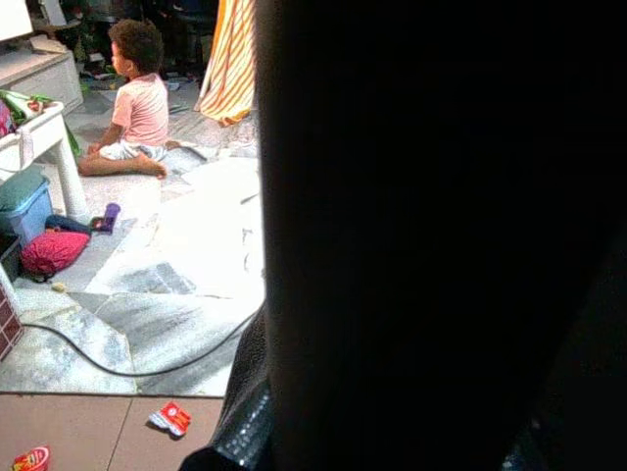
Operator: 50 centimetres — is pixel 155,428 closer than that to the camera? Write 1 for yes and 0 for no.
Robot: 0
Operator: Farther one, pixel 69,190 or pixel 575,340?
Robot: pixel 69,190
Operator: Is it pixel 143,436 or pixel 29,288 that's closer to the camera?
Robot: pixel 143,436
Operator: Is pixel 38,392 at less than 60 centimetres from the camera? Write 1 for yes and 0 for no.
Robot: 0
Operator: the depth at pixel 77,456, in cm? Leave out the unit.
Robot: 77.4
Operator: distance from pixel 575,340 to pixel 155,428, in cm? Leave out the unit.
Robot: 94.1
